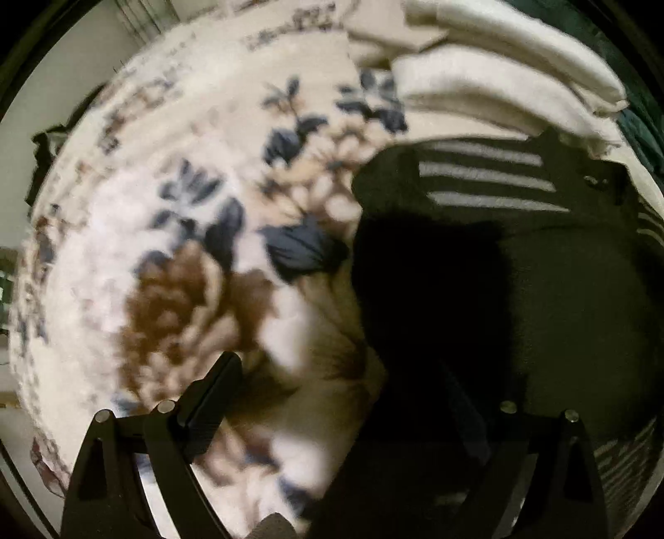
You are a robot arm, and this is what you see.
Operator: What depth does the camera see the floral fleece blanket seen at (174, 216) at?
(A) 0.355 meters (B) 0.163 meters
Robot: B
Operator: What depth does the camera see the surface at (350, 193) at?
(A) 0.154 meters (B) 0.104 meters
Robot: A
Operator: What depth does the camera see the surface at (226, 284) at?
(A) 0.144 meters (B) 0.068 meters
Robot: A
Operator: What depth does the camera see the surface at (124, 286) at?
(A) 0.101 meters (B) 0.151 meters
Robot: B
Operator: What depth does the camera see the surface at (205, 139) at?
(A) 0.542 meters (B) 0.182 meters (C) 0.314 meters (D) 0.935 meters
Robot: B
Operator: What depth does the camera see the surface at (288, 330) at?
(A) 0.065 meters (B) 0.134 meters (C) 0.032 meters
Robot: B
